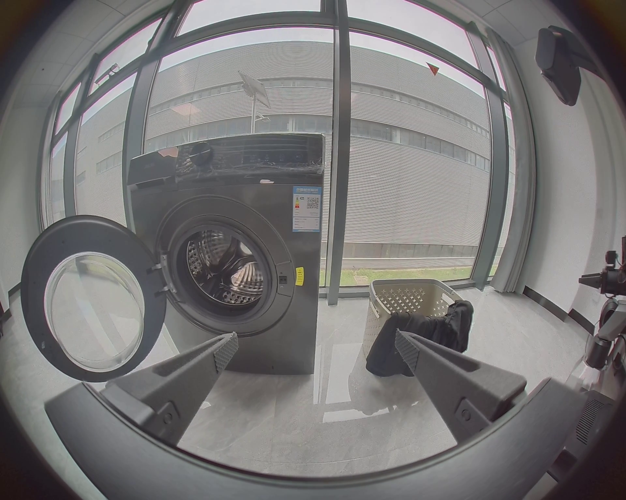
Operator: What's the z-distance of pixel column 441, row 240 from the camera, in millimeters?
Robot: 1171 mm
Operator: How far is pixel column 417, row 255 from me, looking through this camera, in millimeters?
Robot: 1198 mm
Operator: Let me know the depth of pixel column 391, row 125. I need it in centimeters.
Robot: 86.4 cm
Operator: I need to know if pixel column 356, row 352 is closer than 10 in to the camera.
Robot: no
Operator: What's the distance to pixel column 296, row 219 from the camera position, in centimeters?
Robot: 40.5 cm
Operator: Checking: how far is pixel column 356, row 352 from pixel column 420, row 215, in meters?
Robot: 1.016 m
